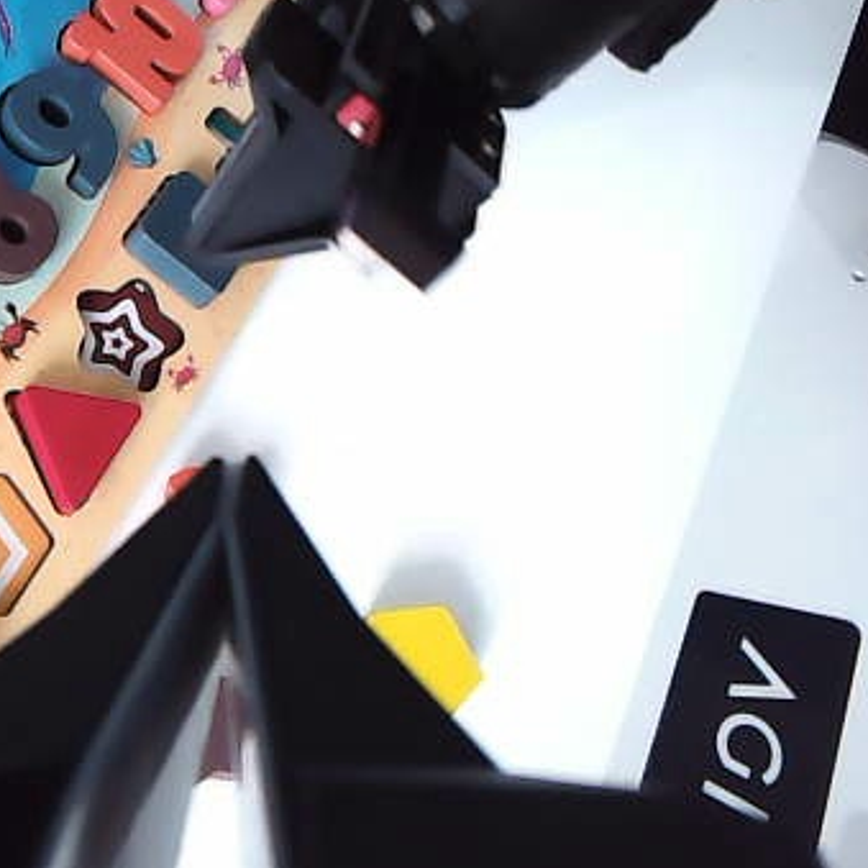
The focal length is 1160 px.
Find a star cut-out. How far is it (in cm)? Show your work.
Position in the image: (129, 339)
Endpoints: (128, 283), (133, 385)
Apparent size = √((133 − 128)² + (385 − 283)²) = 102 px
Real size ≈ 3.4 cm
Distance from the camera = focal length × real size ÷ apparent size = 1160 × 3.4 ÷ 102 = 38.7 cm
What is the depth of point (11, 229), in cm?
36.3
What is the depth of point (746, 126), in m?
0.515
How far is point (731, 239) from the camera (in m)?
0.480
